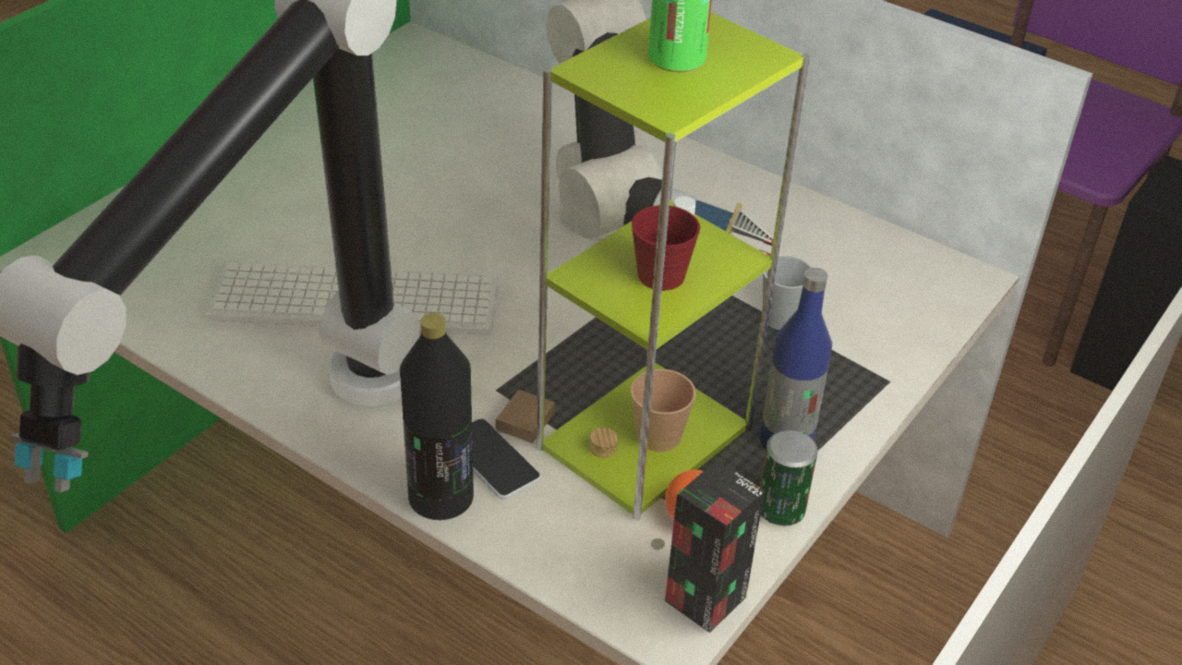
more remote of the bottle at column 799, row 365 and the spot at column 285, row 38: The bottle at column 799, row 365.
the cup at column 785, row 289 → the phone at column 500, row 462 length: 0.51 m.
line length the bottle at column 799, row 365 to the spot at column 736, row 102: 0.44 m.
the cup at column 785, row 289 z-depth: 2.15 m.
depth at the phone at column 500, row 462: 1.97 m.
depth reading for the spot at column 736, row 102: 1.58 m.
